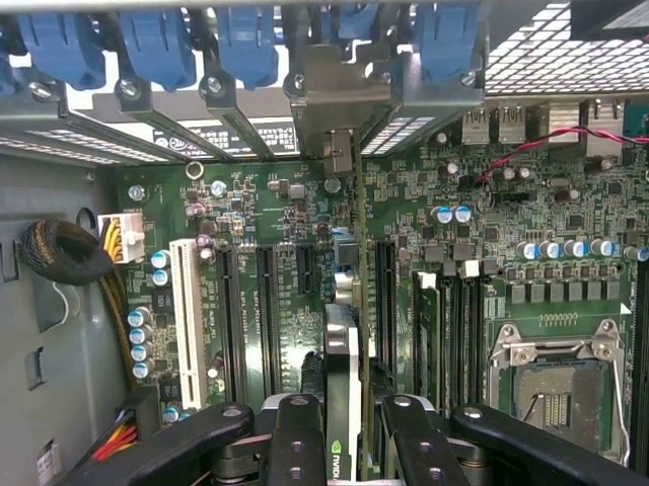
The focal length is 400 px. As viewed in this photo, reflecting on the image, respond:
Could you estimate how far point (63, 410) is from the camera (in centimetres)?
16.6

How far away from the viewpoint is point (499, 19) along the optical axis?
0.313 ft

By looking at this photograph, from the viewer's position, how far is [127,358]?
20.9 cm

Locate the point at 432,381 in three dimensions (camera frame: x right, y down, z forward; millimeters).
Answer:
(58, 72, 214)

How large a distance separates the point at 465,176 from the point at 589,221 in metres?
0.073

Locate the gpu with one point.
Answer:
[342,349]

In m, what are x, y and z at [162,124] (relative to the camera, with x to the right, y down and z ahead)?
(-0.045, -0.035, 0.112)

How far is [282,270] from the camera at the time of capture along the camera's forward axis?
0.210m

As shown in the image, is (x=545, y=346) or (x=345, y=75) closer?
(x=345, y=75)

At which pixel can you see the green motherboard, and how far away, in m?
(527, 204), 0.210 m

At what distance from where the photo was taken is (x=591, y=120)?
0.178 meters

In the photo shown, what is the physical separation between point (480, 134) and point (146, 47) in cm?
15.7

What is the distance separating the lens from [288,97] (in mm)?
98

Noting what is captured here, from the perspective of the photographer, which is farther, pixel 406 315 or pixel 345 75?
pixel 406 315

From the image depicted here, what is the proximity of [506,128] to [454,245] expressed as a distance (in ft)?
0.205

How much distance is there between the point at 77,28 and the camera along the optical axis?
0.080 metres

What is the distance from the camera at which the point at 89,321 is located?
0.188 meters

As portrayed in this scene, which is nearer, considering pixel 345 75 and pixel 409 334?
pixel 345 75

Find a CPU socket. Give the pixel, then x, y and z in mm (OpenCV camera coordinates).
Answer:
(554,391), at (128, 80, 219)
